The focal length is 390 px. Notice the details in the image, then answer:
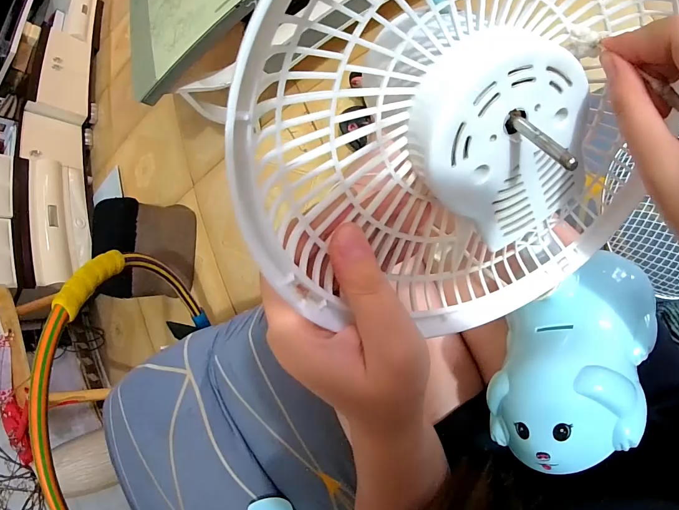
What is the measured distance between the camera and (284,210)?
13.7 cm

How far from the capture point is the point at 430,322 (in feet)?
0.656

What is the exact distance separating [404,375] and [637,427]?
18.8 centimetres

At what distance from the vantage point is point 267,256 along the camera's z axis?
12.7cm

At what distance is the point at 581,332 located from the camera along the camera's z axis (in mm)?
225

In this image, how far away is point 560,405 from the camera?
201mm

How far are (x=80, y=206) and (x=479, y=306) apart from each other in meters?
1.629

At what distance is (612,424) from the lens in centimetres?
18.9

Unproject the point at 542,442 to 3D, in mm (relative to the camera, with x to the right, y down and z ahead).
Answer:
(131, 128, 209)

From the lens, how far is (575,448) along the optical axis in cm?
19.9

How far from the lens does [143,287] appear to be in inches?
38.16

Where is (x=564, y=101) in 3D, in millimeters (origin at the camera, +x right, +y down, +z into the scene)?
(96, -69, 137)

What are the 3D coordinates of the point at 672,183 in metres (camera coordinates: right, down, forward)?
(0.122, -0.027, 0.101)

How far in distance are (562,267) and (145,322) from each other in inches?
57.01

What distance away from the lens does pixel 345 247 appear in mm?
157

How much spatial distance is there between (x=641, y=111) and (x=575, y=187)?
0.077 m
